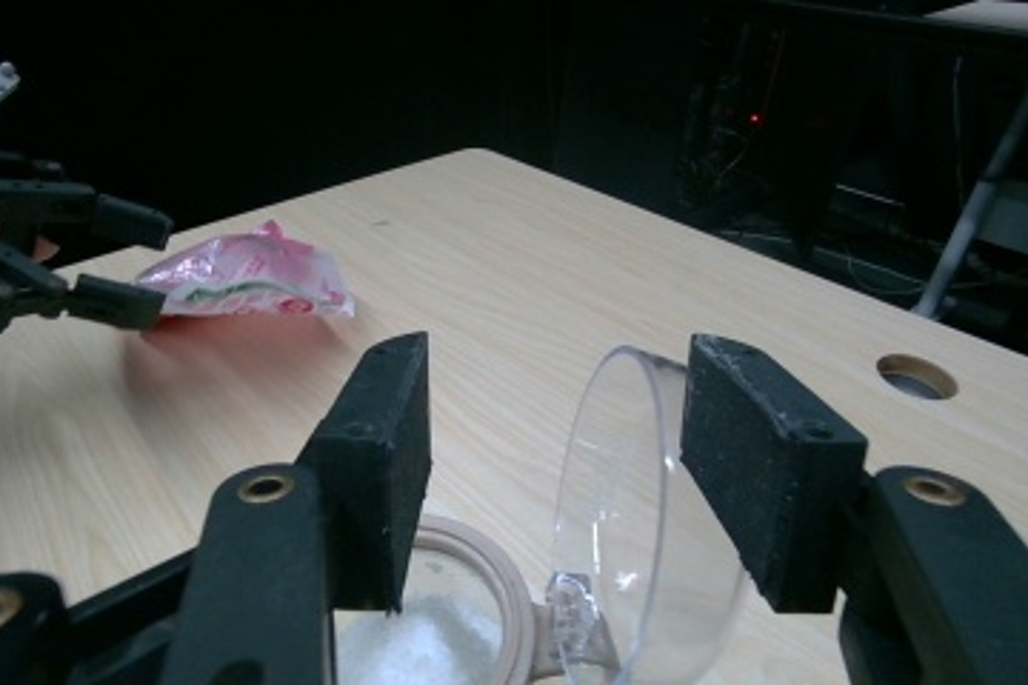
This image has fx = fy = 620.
* **the bag longest visible dimension (cm):** 12.8
* **the bag z-depth (cm):** 42.1
